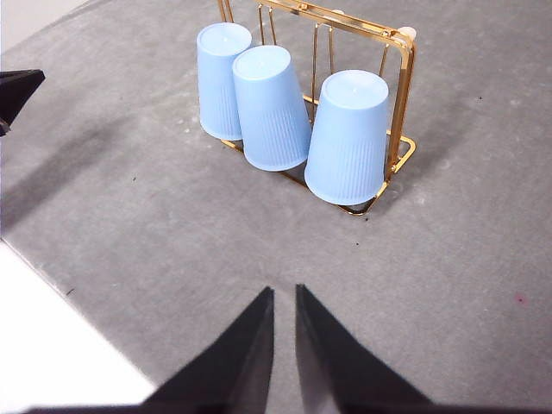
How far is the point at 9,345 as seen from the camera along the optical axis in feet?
1.293

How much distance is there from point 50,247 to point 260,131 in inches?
11.50

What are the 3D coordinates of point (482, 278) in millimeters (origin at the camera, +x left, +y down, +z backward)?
(-187, 68, -367)

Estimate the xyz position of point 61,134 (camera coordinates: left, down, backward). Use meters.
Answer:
(0.328, -0.105, -0.580)

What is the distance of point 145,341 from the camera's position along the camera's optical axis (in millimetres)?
377

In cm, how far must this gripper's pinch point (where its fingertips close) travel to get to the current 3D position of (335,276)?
27.4

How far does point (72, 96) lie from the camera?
2.074 feet

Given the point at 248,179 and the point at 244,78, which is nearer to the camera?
the point at 244,78

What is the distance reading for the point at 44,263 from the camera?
448 mm

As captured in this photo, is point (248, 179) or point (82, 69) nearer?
point (248, 179)

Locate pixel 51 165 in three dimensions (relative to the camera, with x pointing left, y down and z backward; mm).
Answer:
(322, -57, -544)

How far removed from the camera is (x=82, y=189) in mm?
509

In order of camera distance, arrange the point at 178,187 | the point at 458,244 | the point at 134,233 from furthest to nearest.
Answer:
the point at 178,187 > the point at 134,233 > the point at 458,244

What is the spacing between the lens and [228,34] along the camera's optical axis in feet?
1.325

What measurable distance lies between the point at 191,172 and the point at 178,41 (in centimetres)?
31.2

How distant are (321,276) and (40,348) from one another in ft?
0.945

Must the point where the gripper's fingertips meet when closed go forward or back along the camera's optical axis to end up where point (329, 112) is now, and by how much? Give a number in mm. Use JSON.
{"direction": "forward", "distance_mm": 203}

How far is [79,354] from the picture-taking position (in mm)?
379

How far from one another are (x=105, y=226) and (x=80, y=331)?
127 mm

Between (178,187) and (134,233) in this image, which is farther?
(178,187)

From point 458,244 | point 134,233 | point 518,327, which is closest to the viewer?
point 518,327

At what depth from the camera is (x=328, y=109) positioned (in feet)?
1.071

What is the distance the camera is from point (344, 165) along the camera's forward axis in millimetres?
346

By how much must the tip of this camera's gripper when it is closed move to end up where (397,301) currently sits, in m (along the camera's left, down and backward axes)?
(-0.106, 0.060, -0.243)

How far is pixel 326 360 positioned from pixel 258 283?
322 millimetres

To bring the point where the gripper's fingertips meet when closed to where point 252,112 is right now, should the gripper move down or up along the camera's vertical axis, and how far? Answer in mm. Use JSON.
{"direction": "up", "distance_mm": 118}

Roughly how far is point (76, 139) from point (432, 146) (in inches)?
19.32
